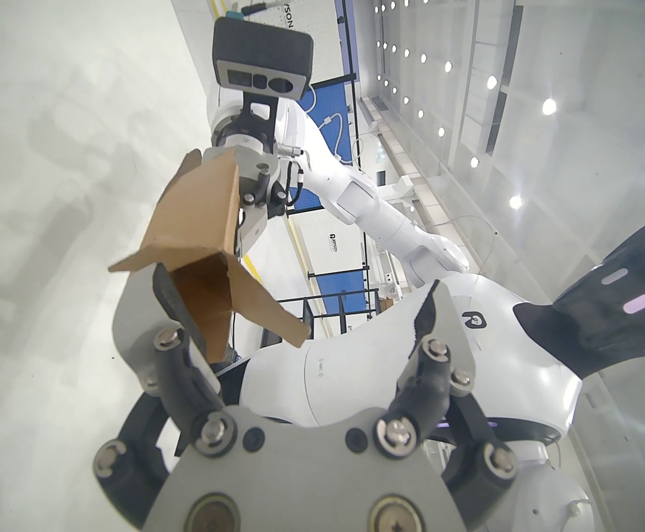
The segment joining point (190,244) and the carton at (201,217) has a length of 1.0 inches.
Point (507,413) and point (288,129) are 19.3 inches apart.
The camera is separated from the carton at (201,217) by 5.8 inches.
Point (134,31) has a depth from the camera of 13.4 inches.
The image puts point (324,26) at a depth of 82.9 inches.
